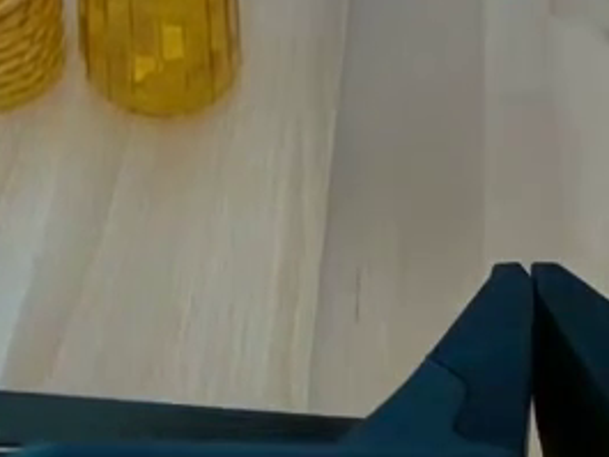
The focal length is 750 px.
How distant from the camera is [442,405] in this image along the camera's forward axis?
6.4 centimetres

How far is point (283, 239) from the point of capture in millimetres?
330

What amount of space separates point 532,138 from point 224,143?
19.0cm

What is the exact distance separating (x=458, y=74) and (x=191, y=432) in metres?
0.31

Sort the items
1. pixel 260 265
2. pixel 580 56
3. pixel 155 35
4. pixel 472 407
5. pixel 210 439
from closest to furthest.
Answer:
pixel 472 407 → pixel 210 439 → pixel 155 35 → pixel 260 265 → pixel 580 56

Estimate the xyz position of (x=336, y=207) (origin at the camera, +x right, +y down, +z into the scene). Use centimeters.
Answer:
(1.8, -1.1, 39.1)

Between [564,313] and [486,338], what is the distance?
0.01m

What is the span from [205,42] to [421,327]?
175 mm

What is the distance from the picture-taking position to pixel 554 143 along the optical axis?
0.43 m

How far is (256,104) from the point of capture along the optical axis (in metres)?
0.35

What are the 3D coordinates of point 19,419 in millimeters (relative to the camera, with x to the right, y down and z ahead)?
(-56, 38, 169)

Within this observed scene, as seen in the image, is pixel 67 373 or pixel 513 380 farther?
pixel 67 373

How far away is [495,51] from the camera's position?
1.447ft

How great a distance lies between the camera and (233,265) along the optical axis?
12.71 inches

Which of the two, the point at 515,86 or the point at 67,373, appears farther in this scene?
the point at 515,86

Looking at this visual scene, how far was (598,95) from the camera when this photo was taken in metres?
0.44

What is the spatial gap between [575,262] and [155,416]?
29.4cm

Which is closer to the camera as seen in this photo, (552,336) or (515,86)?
(552,336)

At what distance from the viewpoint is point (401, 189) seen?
0.40m

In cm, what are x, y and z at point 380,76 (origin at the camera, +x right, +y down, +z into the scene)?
(4.4, -8.7, 42.1)

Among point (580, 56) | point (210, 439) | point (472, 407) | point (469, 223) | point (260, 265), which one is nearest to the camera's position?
point (472, 407)

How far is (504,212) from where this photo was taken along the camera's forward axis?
0.41m

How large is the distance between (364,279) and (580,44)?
0.721 ft
